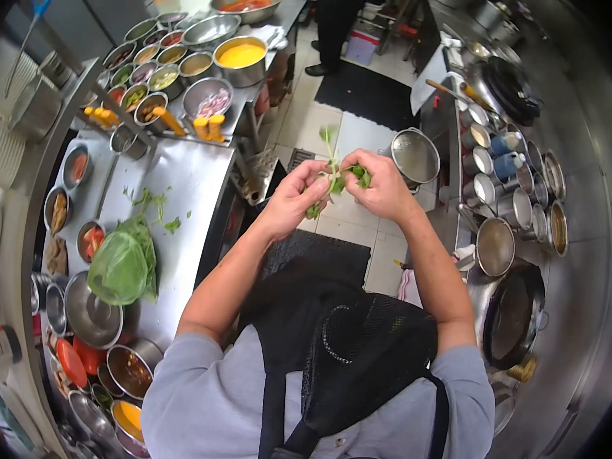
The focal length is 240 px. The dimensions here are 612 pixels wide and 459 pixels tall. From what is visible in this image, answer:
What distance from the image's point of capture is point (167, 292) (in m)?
0.578

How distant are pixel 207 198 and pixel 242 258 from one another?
34.7 centimetres

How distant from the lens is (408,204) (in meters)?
0.321

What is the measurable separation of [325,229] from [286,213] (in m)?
1.205

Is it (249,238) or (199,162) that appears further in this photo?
(199,162)

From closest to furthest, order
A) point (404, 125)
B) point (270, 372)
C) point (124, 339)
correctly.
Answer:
1. point (270, 372)
2. point (124, 339)
3. point (404, 125)

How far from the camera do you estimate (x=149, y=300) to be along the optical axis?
1.856ft

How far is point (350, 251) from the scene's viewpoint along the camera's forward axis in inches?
60.42

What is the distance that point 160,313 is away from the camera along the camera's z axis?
0.568 m

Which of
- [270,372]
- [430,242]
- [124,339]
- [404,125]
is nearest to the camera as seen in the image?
[270,372]

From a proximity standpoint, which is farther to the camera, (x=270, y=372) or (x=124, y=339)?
(x=124, y=339)

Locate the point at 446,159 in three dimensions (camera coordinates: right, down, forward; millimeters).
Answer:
(665, -328, 932)

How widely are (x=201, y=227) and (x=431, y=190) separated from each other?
1.693 metres

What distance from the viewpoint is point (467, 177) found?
31.16 inches

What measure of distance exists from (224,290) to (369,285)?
4.097 feet

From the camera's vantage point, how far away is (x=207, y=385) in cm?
17.4

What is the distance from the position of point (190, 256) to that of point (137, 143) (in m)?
0.390

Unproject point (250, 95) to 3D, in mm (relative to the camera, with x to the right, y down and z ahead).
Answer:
(-181, -447, 677)

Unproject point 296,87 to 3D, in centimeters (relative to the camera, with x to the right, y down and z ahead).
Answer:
(-6.3, -114.9, 165.9)

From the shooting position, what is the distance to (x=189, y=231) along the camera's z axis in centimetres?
60.3

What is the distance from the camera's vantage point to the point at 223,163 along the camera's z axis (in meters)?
0.637

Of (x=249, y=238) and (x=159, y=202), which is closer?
(x=249, y=238)

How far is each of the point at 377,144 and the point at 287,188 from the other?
5.049 feet
